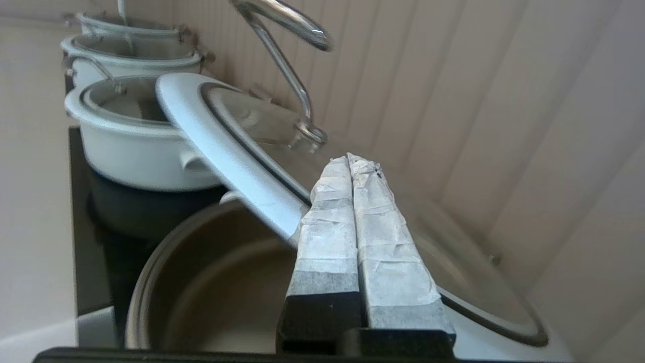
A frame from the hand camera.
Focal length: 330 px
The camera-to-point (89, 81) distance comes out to 637 mm.
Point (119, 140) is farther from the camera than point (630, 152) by 219 mm.
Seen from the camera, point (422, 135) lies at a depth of 474 mm.
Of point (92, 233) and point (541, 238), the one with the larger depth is point (92, 233).
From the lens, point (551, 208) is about 350 mm away.
